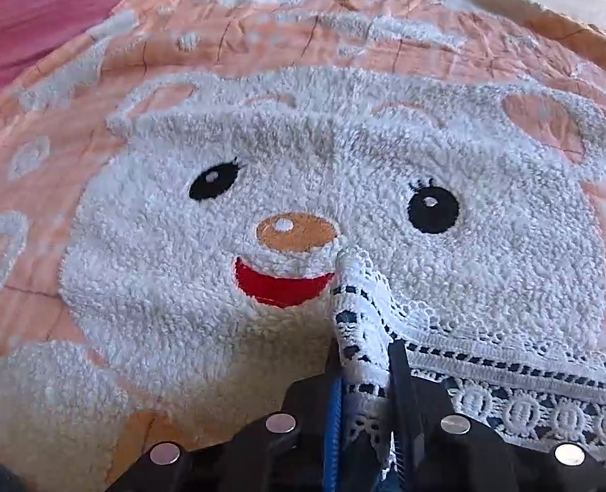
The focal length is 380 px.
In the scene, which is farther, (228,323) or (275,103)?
(275,103)

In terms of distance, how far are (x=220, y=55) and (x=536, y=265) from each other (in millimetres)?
293

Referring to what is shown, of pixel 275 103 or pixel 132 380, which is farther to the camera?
pixel 275 103

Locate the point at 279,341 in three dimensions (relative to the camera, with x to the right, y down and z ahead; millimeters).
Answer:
(-9, 36, 139)

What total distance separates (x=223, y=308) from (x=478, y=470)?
0.12 metres

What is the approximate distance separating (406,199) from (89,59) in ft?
1.25

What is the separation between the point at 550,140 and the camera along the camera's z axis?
0.19 metres

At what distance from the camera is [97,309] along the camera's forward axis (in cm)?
15.9

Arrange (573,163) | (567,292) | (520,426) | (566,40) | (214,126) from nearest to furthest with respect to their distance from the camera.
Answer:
(520,426), (567,292), (573,163), (214,126), (566,40)

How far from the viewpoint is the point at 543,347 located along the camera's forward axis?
11.9 cm

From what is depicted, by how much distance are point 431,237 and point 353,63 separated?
166 millimetres

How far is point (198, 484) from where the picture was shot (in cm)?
6.6

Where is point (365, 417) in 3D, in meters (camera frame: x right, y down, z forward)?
(0.016, 0.047, 0.094)

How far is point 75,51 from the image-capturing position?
401 mm

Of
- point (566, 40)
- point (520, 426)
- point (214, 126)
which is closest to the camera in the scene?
point (520, 426)

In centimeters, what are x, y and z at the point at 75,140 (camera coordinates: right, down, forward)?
(-19.4, -8.7, 26.4)

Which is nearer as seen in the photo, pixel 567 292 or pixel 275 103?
pixel 567 292

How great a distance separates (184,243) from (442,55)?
24.3 centimetres

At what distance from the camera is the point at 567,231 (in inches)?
5.94

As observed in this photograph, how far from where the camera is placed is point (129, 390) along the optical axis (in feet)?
0.45

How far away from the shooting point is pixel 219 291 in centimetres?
15.6

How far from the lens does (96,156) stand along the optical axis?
236 millimetres

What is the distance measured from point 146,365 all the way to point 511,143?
0.720ft
